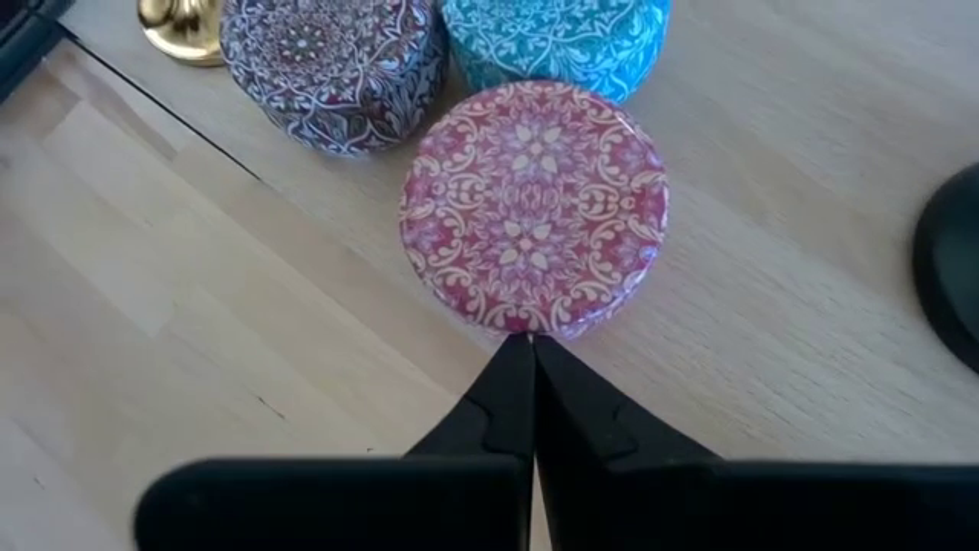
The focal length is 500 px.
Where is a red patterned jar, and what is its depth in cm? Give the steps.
Location: (536, 198)
Edges: (413, 163), (655, 254)
Apparent span = sqrt((655 - 413)^2 + (254 - 163)^2) = 259 px
Real span: about 6.1 cm
Distance = focal length * real span / apparent span = 500 * 6.1 / 259 = 11.8 cm
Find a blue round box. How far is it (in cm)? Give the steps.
Location: (586, 43)
Edges: (453, 51), (658, 51)
Apparent span = 658 - 453 = 205 px
Real span: about 5.3 cm
Distance = focal length * real span / apparent span = 500 * 5.3 / 205 = 12.9 cm
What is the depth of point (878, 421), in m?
0.12
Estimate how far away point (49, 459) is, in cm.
31.3
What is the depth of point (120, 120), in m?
0.37
